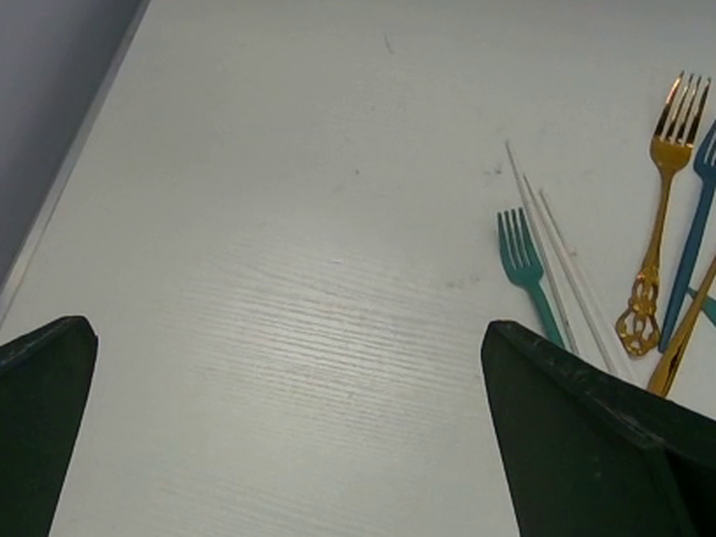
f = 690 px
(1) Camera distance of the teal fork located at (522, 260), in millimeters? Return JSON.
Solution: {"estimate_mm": 441}
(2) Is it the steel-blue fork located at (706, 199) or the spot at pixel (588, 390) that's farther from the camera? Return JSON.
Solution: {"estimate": "steel-blue fork located at (706, 199)"}
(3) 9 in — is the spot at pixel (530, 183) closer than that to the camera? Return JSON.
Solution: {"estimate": false}
